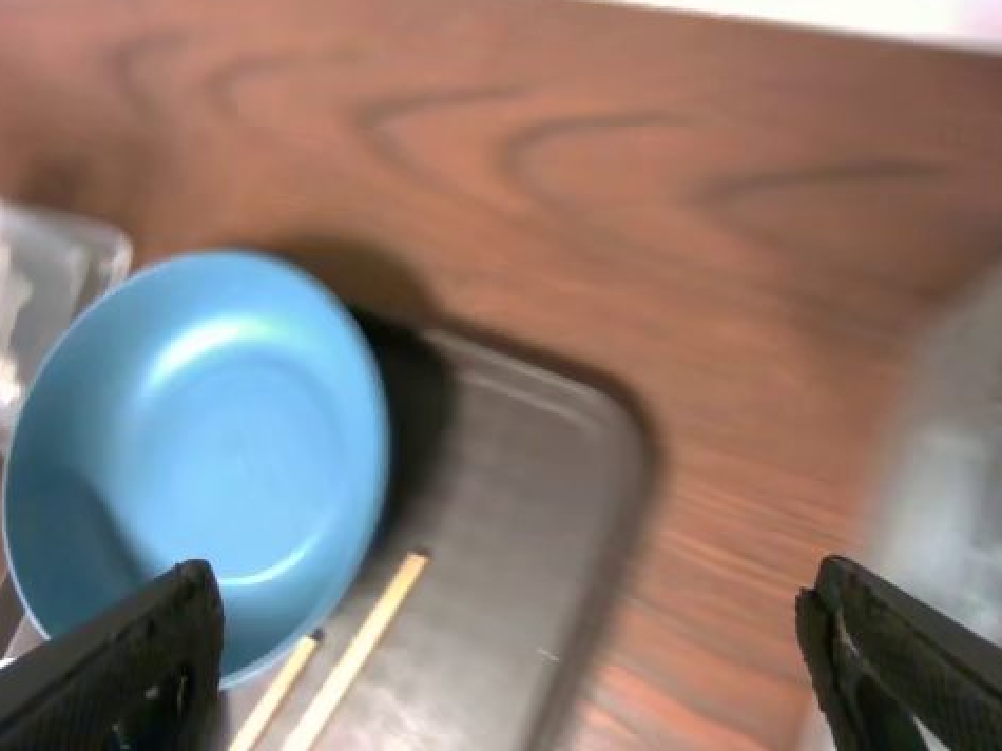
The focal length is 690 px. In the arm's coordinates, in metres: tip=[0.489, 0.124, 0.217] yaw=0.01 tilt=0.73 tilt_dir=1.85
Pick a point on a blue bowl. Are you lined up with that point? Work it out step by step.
Blue bowl: pixel (201, 435)
Going straight down, the gripper lands at: (621, 578)
Offset right in the picture ≈ -0.218 m
Offset up in the picture ≈ 0.069 m
Picture right, in the arm's axes = (cos(yaw), sin(yaw)) = (cos(0.01), sin(0.01)) = (1.000, 0.010)
Picture up, in the arm's axes = (-sin(yaw), cos(yaw)) = (-0.010, 1.000)
Move = offset right · picture right + offset up · picture up = -0.218 · (1.000, 0.010) + 0.069 · (-0.010, 1.000) = (-0.219, 0.067) m
Target = tip + move = (0.489, 0.124) + (-0.219, 0.067) = (0.270, 0.191) m
Distance to move = √((-0.219)² + 0.067²) = 0.229 m
Lined up (within 0.02 m)? 0.229 ≥ 0.02, so no
